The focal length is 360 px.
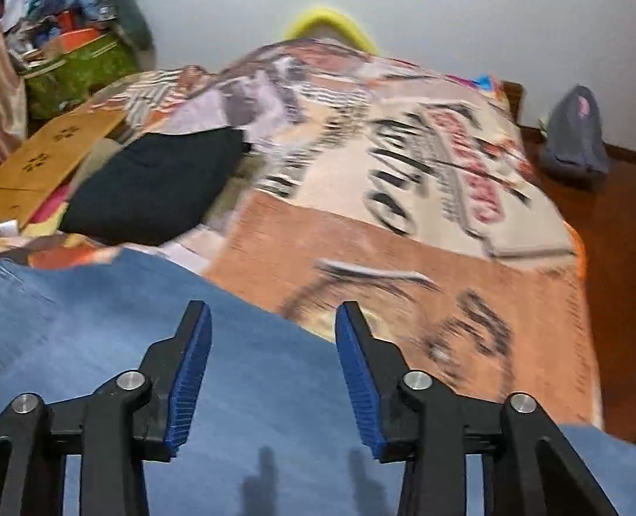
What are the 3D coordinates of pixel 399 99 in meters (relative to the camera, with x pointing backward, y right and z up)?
(-0.604, 0.156, 0.282)

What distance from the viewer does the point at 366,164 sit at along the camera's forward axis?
441 millimetres

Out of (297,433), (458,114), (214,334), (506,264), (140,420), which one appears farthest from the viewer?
(458,114)

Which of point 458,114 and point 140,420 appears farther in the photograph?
point 458,114

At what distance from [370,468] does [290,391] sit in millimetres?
73

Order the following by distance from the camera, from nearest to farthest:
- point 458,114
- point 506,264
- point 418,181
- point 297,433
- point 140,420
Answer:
point 140,420
point 297,433
point 506,264
point 418,181
point 458,114

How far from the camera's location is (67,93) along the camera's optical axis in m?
1.26

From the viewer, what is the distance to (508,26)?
45.27 inches

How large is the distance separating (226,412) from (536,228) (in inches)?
15.88

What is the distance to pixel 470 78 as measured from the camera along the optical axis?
1374 millimetres

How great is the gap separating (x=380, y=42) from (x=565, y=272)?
1.36 meters

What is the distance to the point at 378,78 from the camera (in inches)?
26.40

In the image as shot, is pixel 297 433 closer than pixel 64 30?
Yes

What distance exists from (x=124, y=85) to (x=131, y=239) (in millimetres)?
942

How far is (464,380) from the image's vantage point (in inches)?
11.39

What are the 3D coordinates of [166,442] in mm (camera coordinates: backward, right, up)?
(-63, -30, -39)

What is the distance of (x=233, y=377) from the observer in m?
0.23

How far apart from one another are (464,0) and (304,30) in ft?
2.34

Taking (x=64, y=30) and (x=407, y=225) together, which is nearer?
(x=407, y=225)

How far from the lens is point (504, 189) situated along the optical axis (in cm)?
42.5

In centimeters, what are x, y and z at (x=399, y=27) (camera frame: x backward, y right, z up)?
(-128.0, 37.5, 95.2)

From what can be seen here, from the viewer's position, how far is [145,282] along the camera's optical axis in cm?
26.8

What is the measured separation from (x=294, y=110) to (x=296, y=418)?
1.842ft
